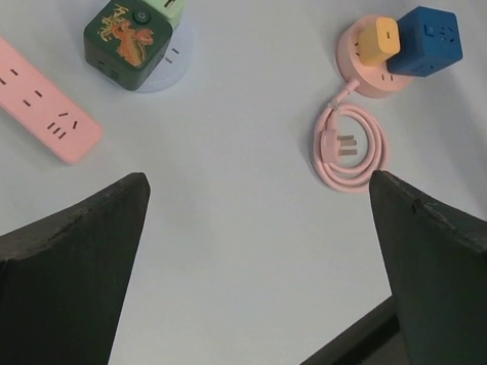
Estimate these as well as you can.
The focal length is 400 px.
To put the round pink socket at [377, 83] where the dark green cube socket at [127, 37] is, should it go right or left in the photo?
left
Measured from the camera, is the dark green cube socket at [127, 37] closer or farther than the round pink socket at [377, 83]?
closer
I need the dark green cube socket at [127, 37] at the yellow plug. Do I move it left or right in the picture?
right
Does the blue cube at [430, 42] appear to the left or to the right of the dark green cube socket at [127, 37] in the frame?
right
